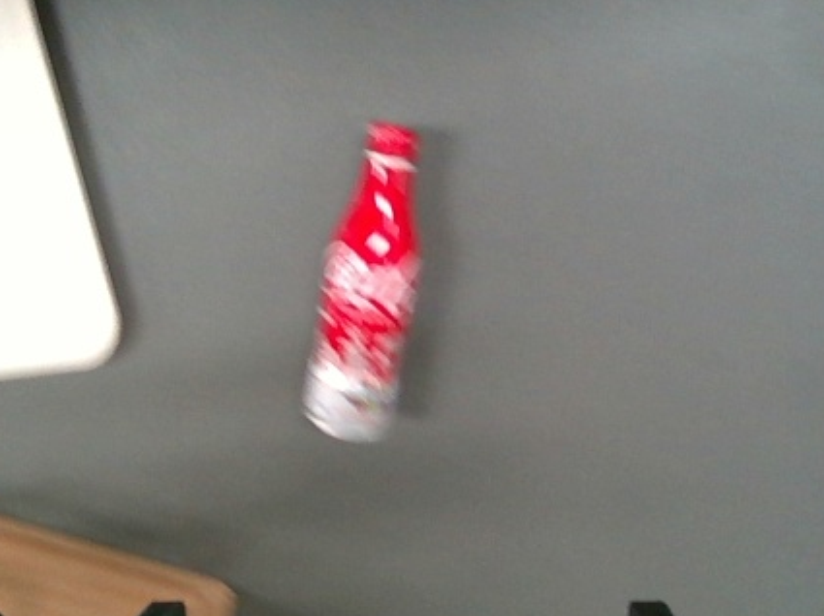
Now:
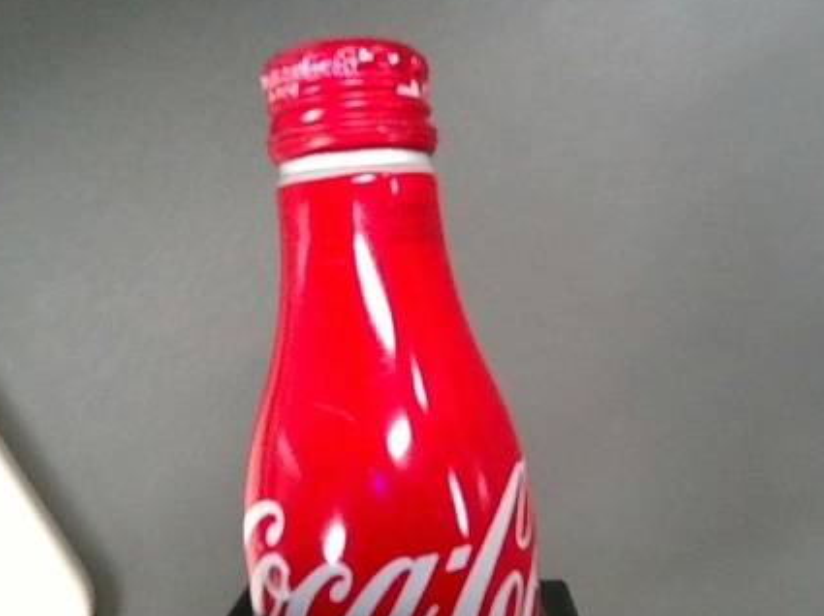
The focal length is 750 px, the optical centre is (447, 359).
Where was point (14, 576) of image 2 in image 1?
[72, 296]
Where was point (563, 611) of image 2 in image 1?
on the gripper
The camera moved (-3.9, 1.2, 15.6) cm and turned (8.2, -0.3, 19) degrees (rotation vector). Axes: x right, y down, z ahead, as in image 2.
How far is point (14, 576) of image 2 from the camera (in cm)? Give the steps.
Match in image 1: (72, 296)
Lens distortion: small
Without the rotation = (72, 296) rotated by (-8.2, 0.3, -19) degrees = (91, 528)
Disparity in x = 91 - 14 = 77 px
Pixels from centre = 91 - 447 = -356 px
Depth = (focal length × move right - pixels from centre × move ahead) / disparity = (750 × (-3.9) - (-356) × 15.6) / 77 = (-2925 - (-5553.6)) / 77 = 2628.6 / 77 = 34.1 cm
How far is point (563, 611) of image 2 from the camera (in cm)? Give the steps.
Match in image 1: it moves with the camera, so can't triangulate
Depth ≈ 13.2 cm
